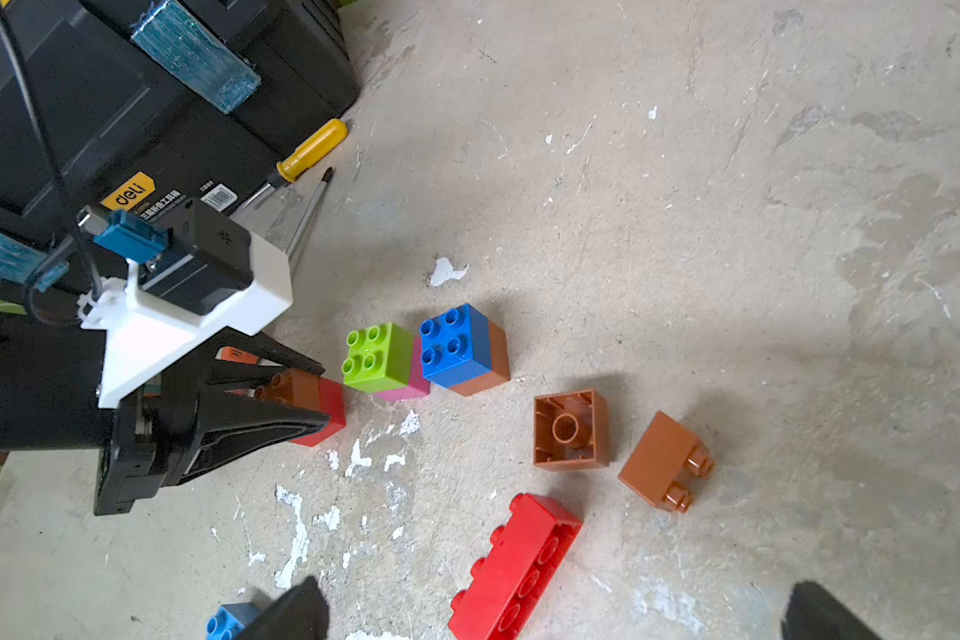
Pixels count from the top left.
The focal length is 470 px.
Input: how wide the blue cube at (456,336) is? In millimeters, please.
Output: approx. 36 mm
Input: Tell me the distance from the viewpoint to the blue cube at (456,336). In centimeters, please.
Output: approx. 24.7 cm
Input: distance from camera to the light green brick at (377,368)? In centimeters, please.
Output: approx. 26.4 cm
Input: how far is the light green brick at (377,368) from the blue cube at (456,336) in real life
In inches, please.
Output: approx. 2.1 in
